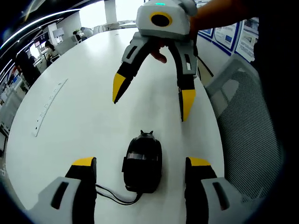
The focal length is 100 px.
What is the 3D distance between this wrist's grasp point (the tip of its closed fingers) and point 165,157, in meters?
0.075

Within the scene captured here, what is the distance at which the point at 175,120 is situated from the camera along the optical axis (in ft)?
0.725

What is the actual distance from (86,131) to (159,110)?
7.21 inches

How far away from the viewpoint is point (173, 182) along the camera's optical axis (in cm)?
14.7

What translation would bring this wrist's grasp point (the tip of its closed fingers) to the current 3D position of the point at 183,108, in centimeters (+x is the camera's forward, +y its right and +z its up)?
(2.1, 5.2, 6.6)

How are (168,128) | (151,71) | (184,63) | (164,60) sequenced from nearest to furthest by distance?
1. (184,63)
2. (164,60)
3. (168,128)
4. (151,71)

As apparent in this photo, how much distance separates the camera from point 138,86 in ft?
0.932

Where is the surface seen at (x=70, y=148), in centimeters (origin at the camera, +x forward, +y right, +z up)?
(17.4, -17.6, -8.2)

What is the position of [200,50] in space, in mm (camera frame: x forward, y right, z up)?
(2026, 1568, 1804)

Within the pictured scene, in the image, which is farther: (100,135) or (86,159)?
(100,135)

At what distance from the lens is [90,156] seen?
0.558ft

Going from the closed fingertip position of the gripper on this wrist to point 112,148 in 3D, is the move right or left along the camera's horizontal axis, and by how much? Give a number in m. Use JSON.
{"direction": "left", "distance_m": 0.071}

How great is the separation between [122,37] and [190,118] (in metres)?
0.924

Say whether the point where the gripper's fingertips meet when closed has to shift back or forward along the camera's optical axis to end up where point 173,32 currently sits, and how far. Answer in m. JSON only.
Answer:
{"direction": "back", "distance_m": 0.021}

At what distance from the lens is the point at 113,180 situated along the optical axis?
5.84 inches

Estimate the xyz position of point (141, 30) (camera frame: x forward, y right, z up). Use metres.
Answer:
(0.106, -0.005, 0.124)

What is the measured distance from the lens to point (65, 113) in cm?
22.8

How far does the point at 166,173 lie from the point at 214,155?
12.4 cm

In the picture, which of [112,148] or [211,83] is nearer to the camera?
[112,148]

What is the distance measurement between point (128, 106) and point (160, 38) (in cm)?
17.0

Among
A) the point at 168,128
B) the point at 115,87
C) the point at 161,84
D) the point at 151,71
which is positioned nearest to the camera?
the point at 115,87

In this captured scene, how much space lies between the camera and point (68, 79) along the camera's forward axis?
33.3 centimetres

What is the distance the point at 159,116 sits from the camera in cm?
22.8

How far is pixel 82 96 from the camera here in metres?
0.265

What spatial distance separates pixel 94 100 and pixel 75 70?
0.972ft

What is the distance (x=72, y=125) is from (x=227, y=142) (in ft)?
1.368

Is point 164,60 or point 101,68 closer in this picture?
point 164,60
